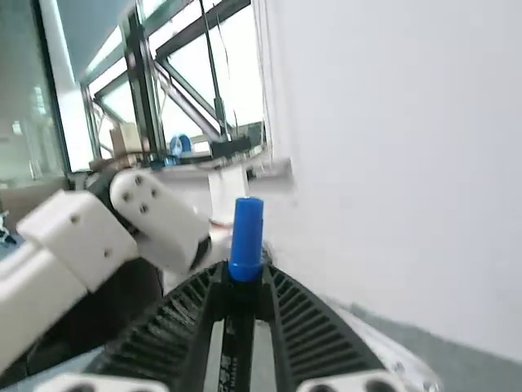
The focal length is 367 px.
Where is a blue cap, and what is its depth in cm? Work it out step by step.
Position in the image: (245, 237)
Edges: (232, 238), (262, 241)
Apparent size = sqrt((262 - 232)^2 + (241 - 238)^2) = 30 px
Real size: about 1.0 cm
Distance = focal length * real size / apparent size = 367 * 1.0 / 30 = 12.2 cm
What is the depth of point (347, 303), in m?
0.71
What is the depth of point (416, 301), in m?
0.58
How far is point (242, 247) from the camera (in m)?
0.12
